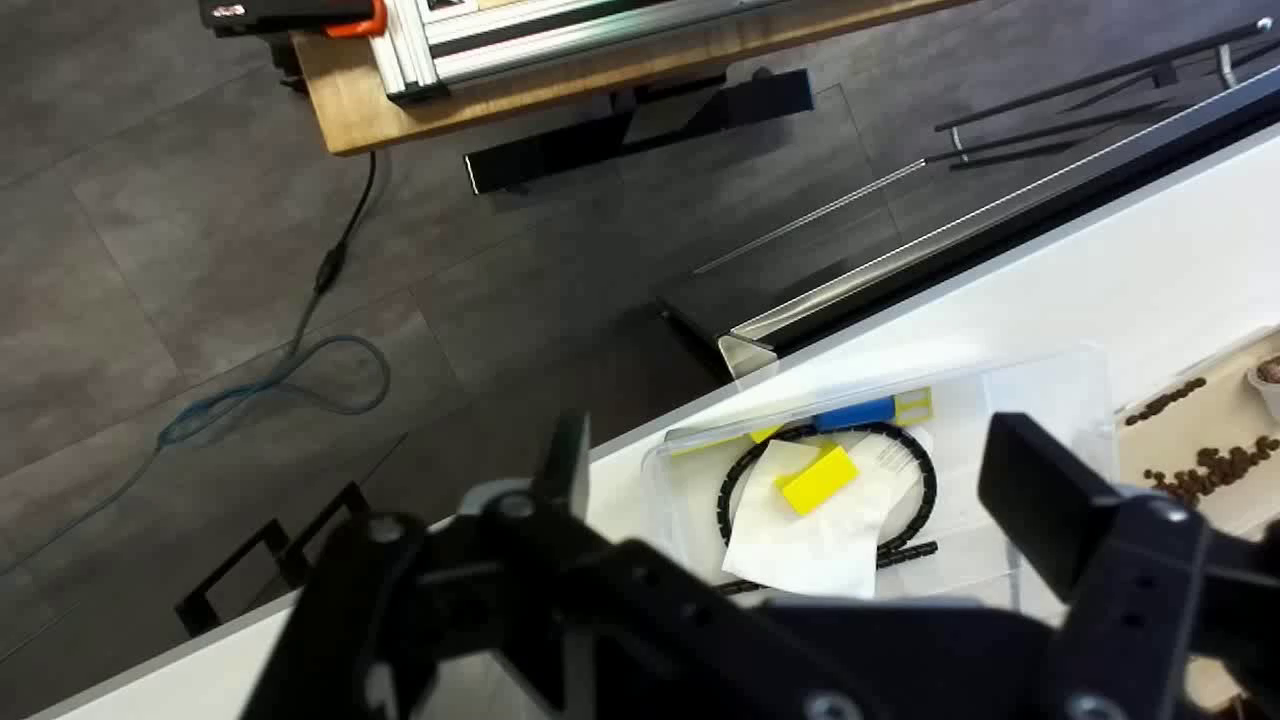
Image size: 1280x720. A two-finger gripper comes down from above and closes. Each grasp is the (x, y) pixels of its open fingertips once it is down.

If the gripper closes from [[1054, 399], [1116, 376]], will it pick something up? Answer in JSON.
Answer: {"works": true}

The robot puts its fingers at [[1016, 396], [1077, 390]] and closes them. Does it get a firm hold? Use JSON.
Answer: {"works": false, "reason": "finger_hits_object"}

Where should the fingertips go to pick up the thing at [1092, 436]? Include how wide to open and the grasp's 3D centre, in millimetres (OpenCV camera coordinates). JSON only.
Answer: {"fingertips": [[1060, 413], [1120, 402]], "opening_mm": 49, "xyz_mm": [347, 34, 573]}

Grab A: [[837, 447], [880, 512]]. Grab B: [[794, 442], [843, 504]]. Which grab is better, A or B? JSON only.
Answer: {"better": "B", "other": "finger_hits_object"}

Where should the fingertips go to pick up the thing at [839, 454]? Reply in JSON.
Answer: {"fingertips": [[798, 452], [834, 500]]}

